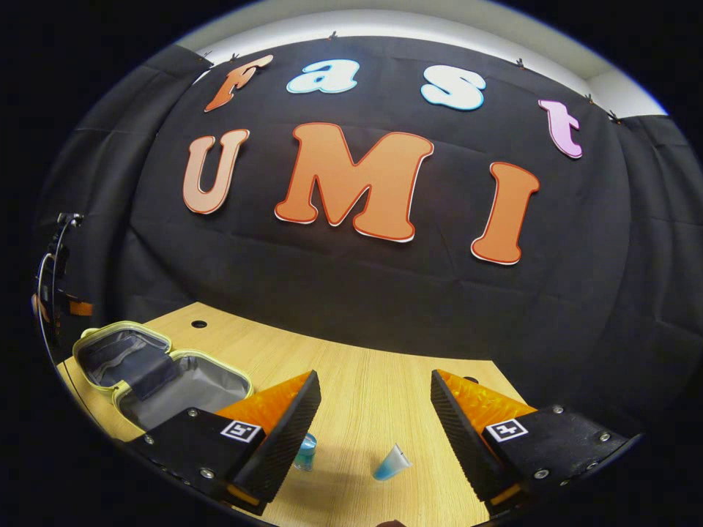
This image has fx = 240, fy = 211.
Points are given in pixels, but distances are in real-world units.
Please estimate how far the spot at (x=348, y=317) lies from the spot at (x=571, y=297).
Just about 27.6 in.

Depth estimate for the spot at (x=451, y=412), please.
The spot at (x=451, y=412) sits about 3.4 in away.

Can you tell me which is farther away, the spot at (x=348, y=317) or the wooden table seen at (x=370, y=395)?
the spot at (x=348, y=317)

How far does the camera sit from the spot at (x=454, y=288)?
That's 21.5 in.

